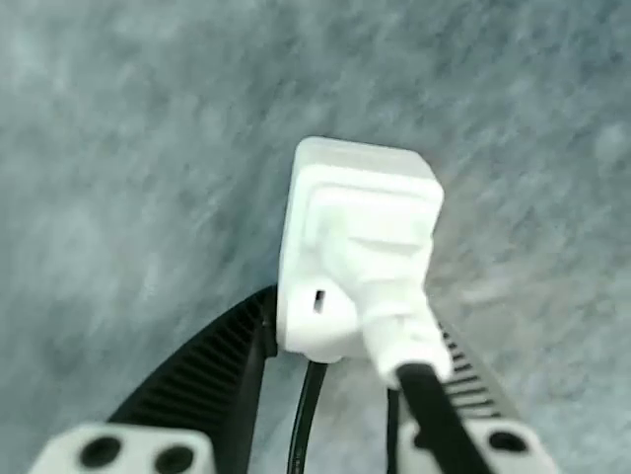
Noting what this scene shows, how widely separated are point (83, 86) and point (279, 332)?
0.070 metres

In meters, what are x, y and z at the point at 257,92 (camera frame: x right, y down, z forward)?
(-0.012, -0.031, 0.095)

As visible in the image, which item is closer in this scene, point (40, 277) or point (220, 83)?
point (220, 83)

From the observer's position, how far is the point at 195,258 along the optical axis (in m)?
0.113

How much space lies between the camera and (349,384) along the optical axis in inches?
5.42

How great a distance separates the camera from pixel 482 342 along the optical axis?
0.134 m

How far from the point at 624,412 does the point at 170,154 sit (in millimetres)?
170

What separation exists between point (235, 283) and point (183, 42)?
0.193ft

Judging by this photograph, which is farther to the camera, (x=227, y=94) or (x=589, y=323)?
(x=589, y=323)

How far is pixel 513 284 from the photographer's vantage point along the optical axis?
0.407 feet

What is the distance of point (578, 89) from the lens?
9.9cm

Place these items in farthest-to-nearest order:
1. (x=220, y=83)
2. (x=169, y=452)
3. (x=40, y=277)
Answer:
(x=40, y=277)
(x=220, y=83)
(x=169, y=452)

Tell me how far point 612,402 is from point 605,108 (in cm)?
10.5

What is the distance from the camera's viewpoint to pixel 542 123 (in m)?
0.102

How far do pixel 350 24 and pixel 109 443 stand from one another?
88mm

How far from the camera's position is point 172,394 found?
0.284ft

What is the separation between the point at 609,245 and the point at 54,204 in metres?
0.141

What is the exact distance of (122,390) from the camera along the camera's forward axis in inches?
5.29

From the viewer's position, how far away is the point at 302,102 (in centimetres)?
9.6

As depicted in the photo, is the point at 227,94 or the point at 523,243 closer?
the point at 227,94

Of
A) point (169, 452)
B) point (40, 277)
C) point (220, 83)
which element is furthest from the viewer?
point (40, 277)

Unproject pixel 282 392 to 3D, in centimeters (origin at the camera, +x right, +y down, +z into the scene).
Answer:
(-1.0, 4.8, 13.8)

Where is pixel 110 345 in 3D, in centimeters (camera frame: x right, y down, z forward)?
(-5.8, 3.0, 12.6)
